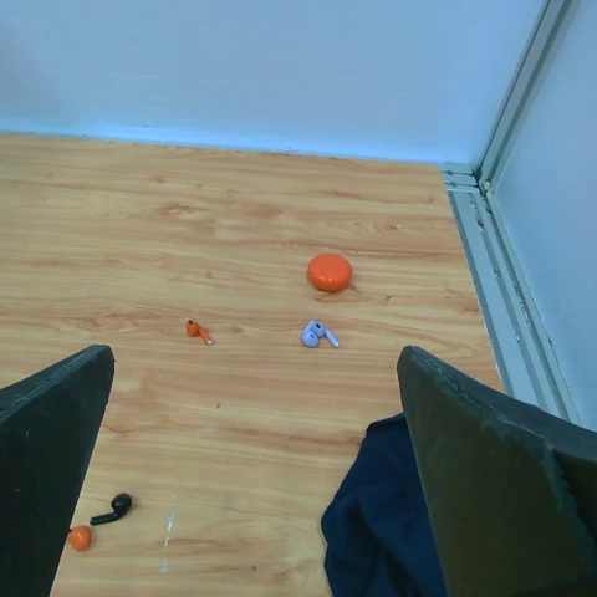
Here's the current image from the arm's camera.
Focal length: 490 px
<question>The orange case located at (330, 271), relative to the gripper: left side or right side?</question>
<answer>Going by the photo, right.</answer>
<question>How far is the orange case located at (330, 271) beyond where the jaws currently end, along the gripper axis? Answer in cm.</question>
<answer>Something like 28.2 cm.</answer>
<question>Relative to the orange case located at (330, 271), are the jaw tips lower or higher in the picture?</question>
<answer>The jaw tips are lower in the picture.</answer>
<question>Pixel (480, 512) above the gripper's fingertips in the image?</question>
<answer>No.</answer>
